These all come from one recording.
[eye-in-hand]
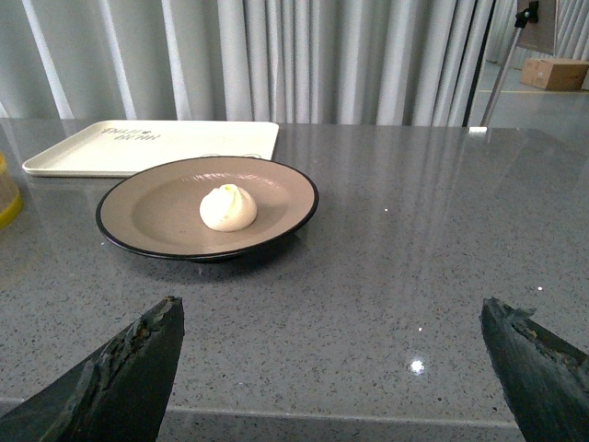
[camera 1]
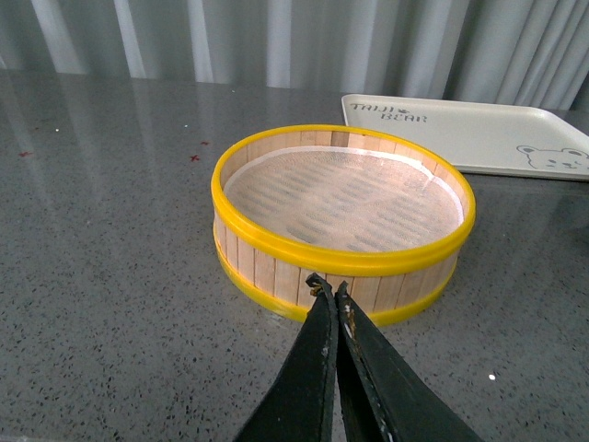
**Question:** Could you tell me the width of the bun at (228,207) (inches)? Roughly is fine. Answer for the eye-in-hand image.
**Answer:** 2 in

